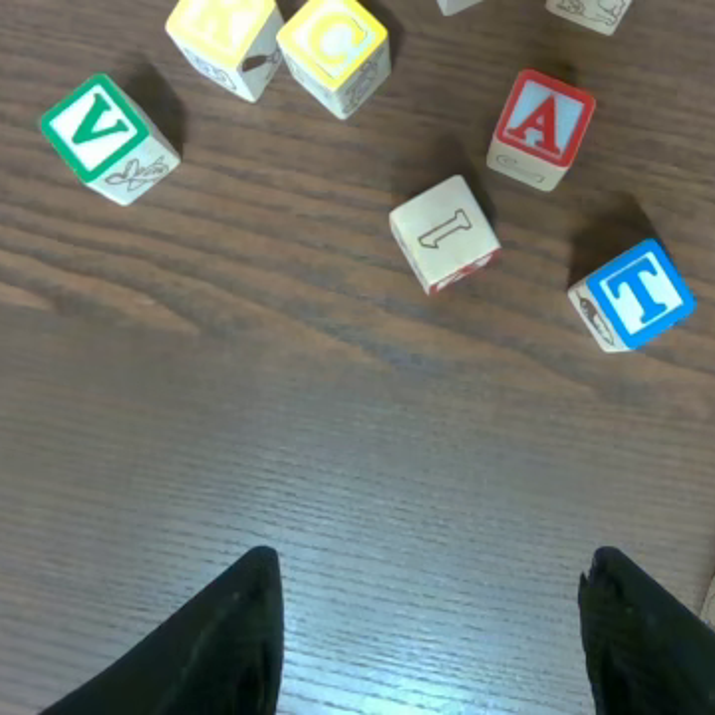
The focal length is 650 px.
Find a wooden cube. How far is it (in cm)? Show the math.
Location: (443, 231)
Edges: (422, 195), (467, 275)
Size in pixels = √((467 - 422)² + (275 - 195)²) = 92 px
Physical size ≈ 3.2 cm
Depth = focal length · physical size / size in pixels = 650 · 3.2 / 92 = 22.6 cm
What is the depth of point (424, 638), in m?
0.255
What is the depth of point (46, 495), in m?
0.254
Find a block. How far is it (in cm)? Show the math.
Location: (102, 136)
Edges: (74, 170), (144, 114)
Size in pixels = √((144 - 74)² + (170 - 114)²) = 90 px
Physical size ≈ 3.1 cm
Depth = focal length · physical size / size in pixels = 650 · 3.1 / 90 = 22.4 cm
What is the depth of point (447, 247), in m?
0.226
